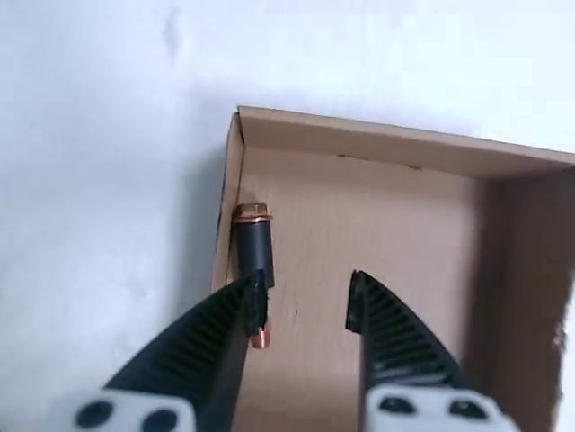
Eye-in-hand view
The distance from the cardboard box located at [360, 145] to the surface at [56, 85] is 5.9 inches.
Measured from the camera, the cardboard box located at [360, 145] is 7.0 inches away.
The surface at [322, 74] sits 8.2 inches from the camera.
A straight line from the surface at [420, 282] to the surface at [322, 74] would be 4.6 inches long.
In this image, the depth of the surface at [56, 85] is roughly 7.7 inches.
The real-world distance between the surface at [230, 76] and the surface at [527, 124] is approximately 6.2 inches.
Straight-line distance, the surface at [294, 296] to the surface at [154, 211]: 3.2 inches.
